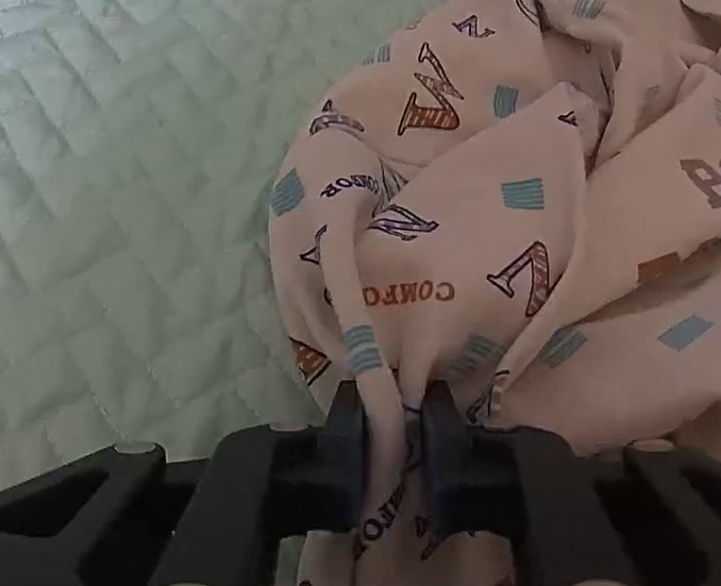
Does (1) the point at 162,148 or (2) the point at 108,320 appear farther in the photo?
(1) the point at 162,148

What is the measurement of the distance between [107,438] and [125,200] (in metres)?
0.07

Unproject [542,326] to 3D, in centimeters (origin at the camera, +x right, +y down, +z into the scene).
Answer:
(4.0, 0.8, 15.3)

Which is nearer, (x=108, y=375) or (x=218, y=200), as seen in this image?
(x=108, y=375)

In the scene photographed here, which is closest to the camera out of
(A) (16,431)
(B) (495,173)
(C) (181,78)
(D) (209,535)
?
(D) (209,535)

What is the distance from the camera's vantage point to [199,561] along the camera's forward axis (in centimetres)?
6.9

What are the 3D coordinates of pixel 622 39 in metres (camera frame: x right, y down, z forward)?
(0.087, -0.083, 0.211)

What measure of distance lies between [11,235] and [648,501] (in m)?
0.16

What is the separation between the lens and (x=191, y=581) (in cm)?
6.6

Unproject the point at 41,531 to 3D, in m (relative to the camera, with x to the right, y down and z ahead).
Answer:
(-0.039, 0.030, 0.077)

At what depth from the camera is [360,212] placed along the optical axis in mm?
167

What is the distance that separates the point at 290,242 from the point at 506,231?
2.07 inches

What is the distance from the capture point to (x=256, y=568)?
7.0cm

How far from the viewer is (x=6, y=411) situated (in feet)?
0.48

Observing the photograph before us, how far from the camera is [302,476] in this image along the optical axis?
9.5cm

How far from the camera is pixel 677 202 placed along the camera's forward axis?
0.16 meters

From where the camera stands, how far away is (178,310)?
0.17 meters

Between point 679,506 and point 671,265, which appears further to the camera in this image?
point 671,265

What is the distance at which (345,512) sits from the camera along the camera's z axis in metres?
0.10

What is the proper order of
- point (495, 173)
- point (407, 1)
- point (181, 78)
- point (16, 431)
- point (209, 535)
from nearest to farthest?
point (209, 535)
point (16, 431)
point (495, 173)
point (181, 78)
point (407, 1)

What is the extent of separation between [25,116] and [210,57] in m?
0.07

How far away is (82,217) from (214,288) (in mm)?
41

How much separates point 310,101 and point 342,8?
56 millimetres
